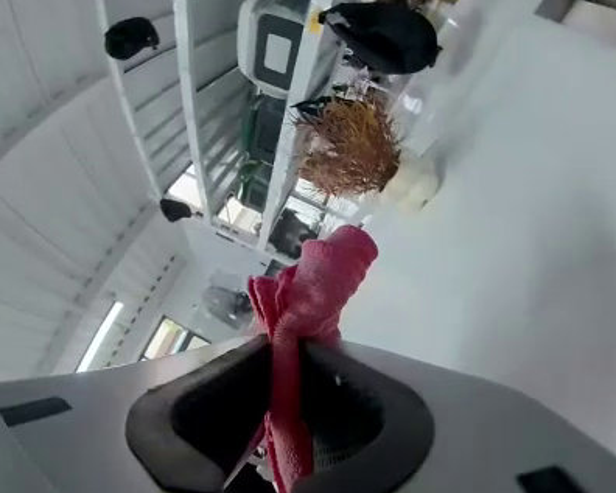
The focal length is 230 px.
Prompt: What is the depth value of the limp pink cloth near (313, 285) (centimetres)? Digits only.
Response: 10.4

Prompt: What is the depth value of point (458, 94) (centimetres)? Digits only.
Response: 41.2

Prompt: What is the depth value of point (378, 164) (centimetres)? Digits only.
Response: 35.7

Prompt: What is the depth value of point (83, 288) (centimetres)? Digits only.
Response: 215.7

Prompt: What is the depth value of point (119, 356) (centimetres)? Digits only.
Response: 338.5

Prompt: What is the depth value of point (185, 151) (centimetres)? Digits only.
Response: 157.1

